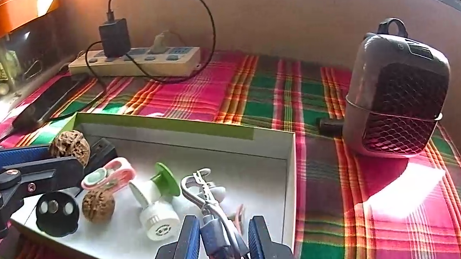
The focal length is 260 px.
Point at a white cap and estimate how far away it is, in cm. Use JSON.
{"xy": [159, 221], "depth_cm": 17.2}
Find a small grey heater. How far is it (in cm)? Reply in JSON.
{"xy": [400, 82], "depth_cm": 18.4}
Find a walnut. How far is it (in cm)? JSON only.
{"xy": [69, 144], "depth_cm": 13.7}
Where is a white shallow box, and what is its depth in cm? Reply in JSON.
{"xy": [251, 161], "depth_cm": 24.4}
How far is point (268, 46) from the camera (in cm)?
43.9
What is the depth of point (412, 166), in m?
0.241
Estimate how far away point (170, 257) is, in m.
0.087
